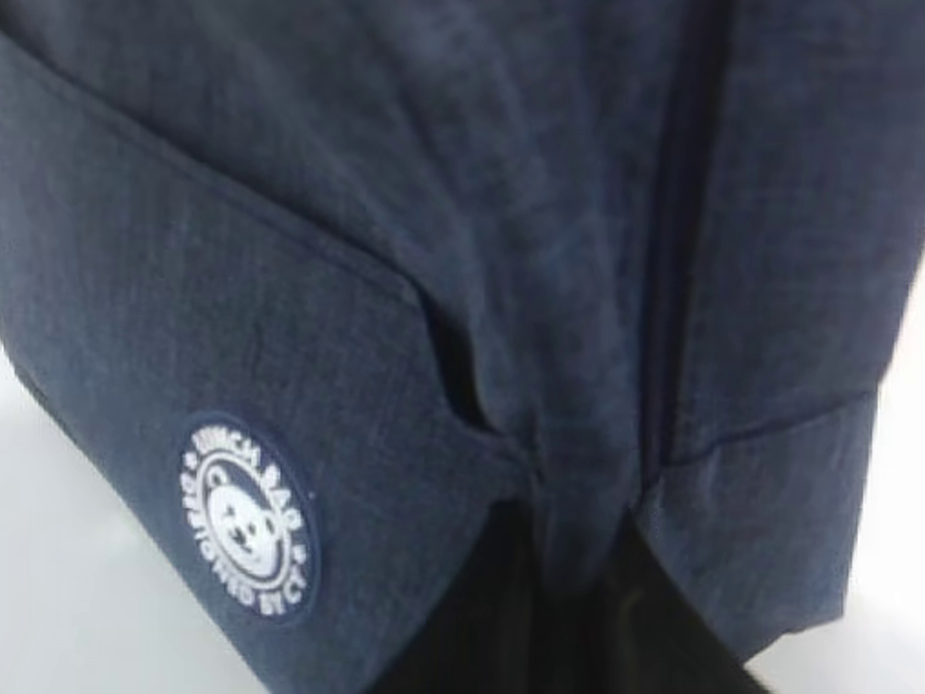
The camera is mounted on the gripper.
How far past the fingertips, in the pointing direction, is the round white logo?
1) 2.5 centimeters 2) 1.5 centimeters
1

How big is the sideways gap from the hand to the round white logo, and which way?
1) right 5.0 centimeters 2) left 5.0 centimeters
2

